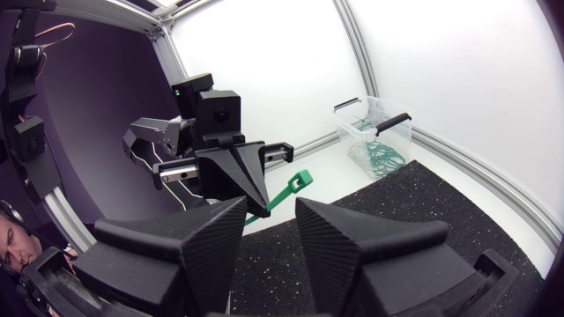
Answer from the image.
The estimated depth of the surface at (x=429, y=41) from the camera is 36.6 cm.
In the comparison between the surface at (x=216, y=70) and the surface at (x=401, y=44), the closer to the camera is the surface at (x=401, y=44).
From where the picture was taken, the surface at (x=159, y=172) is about 17.3 cm away.
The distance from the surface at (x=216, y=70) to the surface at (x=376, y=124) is 66.3 cm.
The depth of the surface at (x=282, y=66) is 75.0 cm.
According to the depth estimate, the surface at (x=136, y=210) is 134.0 cm from the camera.
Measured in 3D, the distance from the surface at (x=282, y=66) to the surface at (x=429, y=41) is 55.1 cm.
